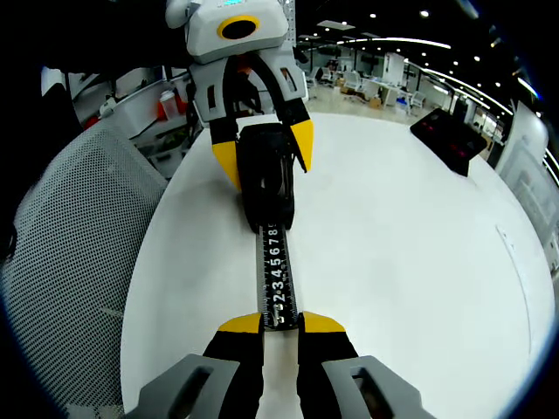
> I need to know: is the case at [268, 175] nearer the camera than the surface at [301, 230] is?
yes
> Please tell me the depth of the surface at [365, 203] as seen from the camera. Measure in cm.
19.7 centimeters
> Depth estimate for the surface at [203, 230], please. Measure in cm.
18.1 centimeters
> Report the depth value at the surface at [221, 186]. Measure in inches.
9.1 inches
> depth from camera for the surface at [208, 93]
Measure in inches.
4.9 inches
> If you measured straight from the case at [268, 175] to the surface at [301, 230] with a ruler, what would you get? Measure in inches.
2.5 inches
